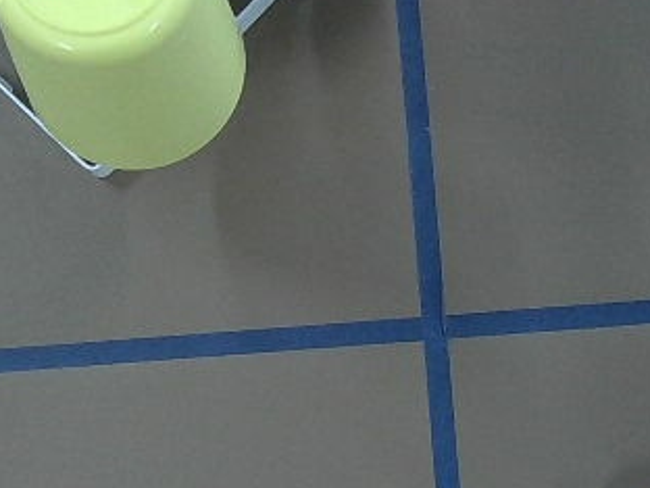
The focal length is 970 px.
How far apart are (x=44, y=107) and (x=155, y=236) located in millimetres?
113

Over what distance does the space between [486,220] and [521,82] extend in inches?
2.37

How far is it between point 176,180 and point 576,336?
178 millimetres

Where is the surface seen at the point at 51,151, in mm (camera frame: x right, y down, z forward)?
(-116, -39, 415)

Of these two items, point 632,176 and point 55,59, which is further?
point 632,176

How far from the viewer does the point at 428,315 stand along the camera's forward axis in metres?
0.397

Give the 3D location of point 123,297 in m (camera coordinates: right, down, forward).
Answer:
(-0.084, 0.022, 0.403)

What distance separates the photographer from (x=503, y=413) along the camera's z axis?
389 millimetres

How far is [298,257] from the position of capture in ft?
1.322

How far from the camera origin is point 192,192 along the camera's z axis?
40.9 cm

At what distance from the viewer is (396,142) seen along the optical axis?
0.409 m

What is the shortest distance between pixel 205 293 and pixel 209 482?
7.8 centimetres

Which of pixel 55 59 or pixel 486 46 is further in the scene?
pixel 486 46

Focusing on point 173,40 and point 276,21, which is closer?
point 173,40

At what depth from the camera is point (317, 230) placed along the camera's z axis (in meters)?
0.405

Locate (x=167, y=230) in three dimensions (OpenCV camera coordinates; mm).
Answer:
(-66, -6, 407)

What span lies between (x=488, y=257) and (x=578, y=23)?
10.6cm

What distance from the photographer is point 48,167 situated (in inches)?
16.28

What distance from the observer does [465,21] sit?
1.365 feet

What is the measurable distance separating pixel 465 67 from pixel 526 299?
0.330 feet

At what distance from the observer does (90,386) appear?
398 millimetres
